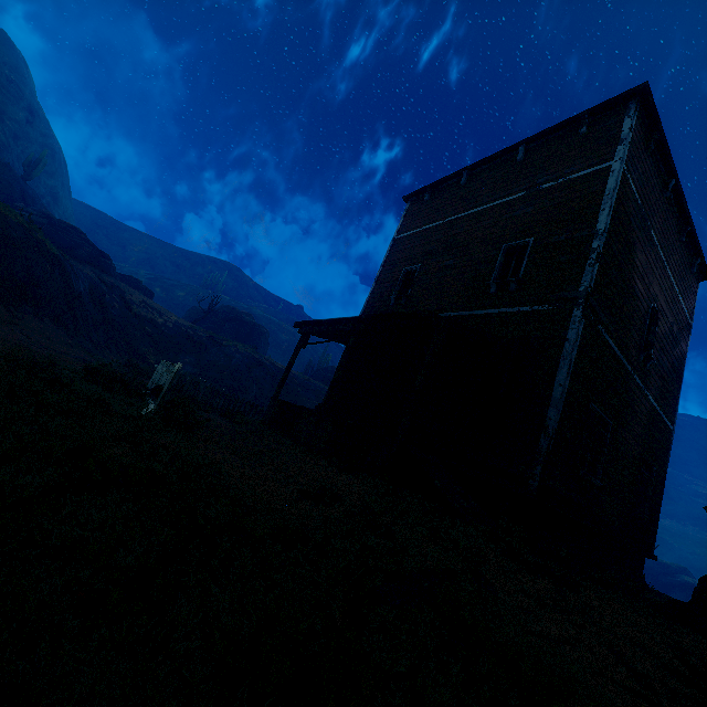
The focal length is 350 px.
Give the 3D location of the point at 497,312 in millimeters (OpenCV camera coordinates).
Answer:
(3686, -1059, 9039)

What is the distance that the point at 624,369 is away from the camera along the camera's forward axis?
895 cm

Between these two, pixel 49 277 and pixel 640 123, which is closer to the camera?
pixel 640 123

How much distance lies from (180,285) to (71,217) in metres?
19.5

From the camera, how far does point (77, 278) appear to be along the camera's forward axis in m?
20.3

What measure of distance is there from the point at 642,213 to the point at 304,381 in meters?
27.7

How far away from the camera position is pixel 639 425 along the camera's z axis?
385 inches

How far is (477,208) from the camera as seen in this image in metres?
11.6

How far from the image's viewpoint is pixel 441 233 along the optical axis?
41.0 ft

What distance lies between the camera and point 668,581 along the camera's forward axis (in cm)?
4209

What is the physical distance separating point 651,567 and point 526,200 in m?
57.4

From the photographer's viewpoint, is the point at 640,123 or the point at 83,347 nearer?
the point at 640,123

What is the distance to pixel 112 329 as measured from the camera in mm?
23250

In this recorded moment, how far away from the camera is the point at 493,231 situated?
10.6 metres

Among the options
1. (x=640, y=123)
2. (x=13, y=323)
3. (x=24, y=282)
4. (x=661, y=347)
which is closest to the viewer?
(x=640, y=123)

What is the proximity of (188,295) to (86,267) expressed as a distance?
39419 mm

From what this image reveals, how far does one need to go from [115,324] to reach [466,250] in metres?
23.6

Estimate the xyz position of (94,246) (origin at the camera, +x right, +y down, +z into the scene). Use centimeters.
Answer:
(-2235, -920, 3050)

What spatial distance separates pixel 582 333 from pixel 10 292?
19.3 meters

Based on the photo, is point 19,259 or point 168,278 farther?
point 168,278

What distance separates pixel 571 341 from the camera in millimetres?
7273

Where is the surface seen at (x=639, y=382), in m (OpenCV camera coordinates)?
(7.76, 0.80, 9.61)

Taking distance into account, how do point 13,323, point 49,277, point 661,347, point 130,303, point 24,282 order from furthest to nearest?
point 130,303 > point 49,277 > point 24,282 > point 13,323 > point 661,347
